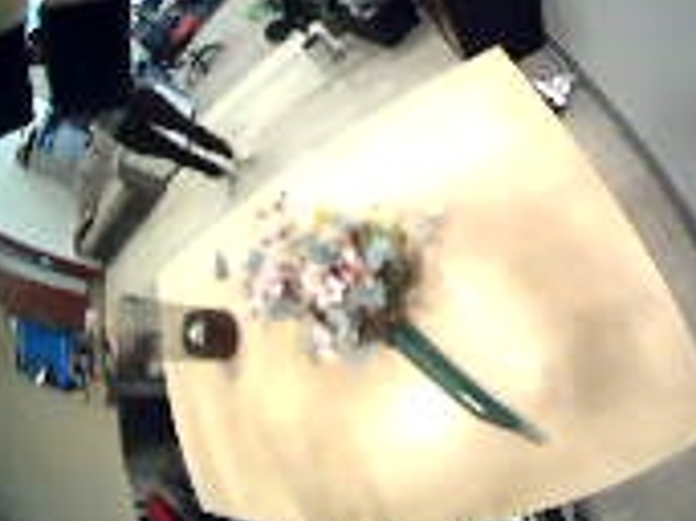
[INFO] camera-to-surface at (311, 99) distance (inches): 74.6
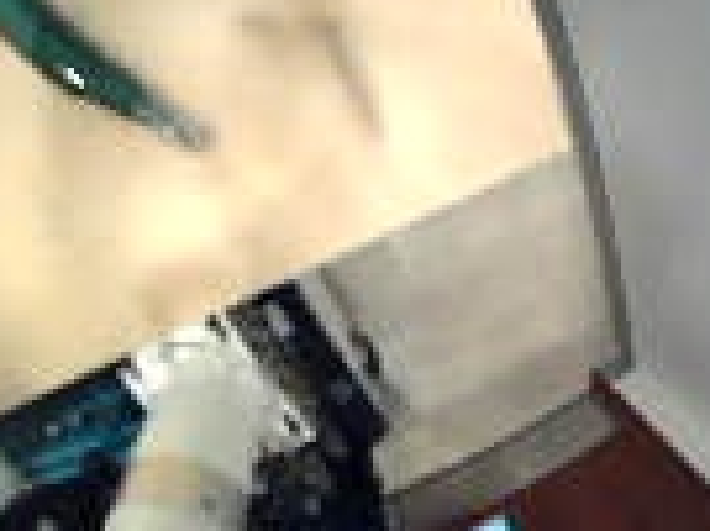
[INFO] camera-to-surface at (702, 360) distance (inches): 32.9
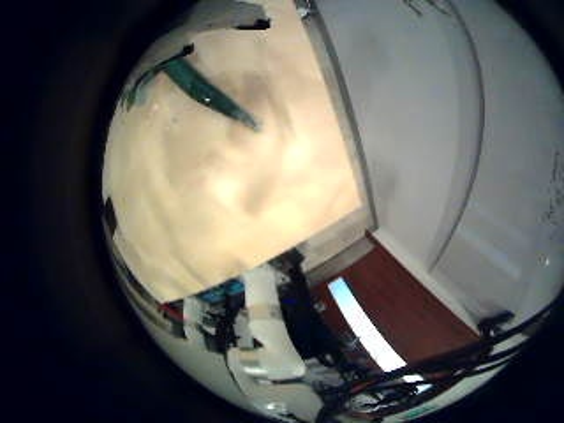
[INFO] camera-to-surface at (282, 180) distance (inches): 8.9
